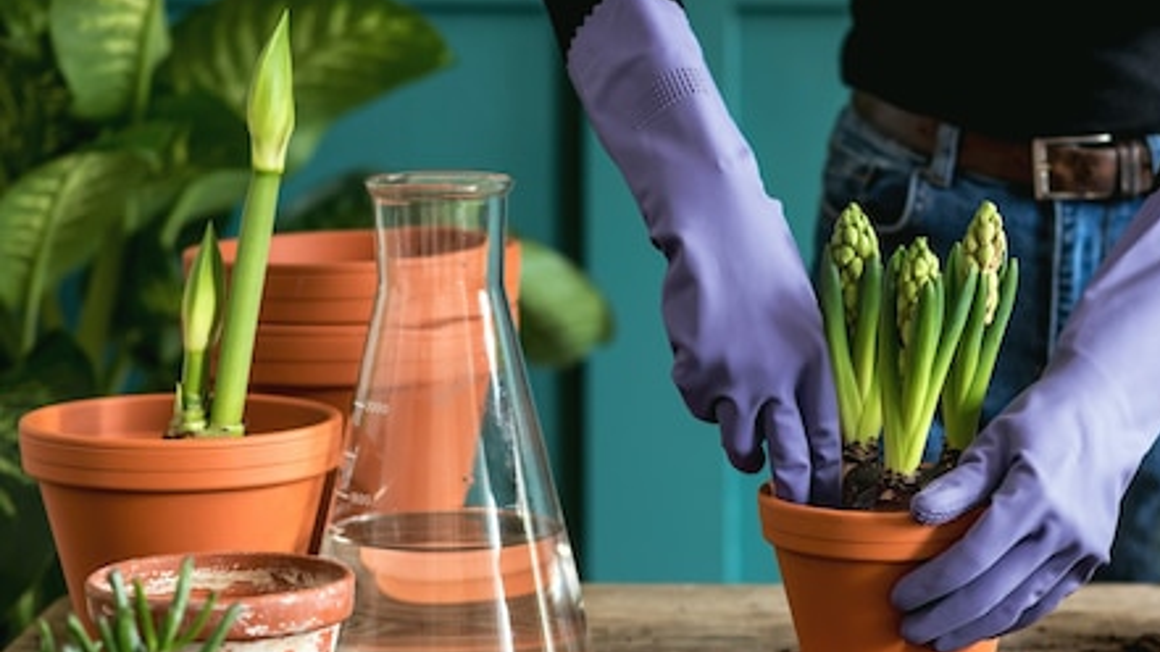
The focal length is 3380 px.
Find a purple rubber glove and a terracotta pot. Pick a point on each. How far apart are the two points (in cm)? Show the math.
Purple rubber glove: pixel (714, 240), depth ≈ 200.2 cm
Terracotta pot: pixel (324, 311), depth ≈ 196.5 cm
Offset in the image plane ≈ 22.9 cm
Depth offset = 200.2 - 196.5 = 3.7 cm
Distance = √(offset in the image plane² + depth offset²) = √(22.9² + 3.7²) = 23.2 cm
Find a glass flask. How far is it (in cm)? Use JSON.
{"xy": [448, 477], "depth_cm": 182.0}
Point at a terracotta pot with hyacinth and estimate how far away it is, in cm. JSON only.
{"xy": [887, 450], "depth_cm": 180.2}
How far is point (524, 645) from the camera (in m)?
1.830
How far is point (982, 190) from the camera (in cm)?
237.8
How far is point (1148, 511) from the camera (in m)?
2.449
